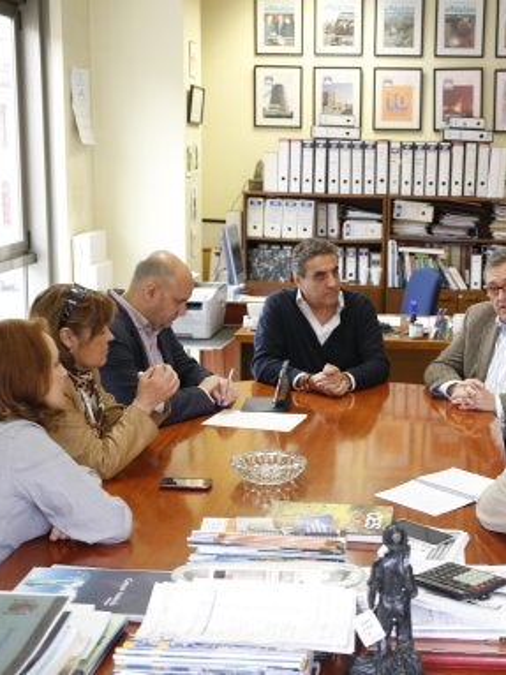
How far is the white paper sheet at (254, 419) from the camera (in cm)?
304.3
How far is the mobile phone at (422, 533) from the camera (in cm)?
205.3
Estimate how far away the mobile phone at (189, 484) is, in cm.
238.3
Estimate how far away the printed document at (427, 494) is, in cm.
239.1
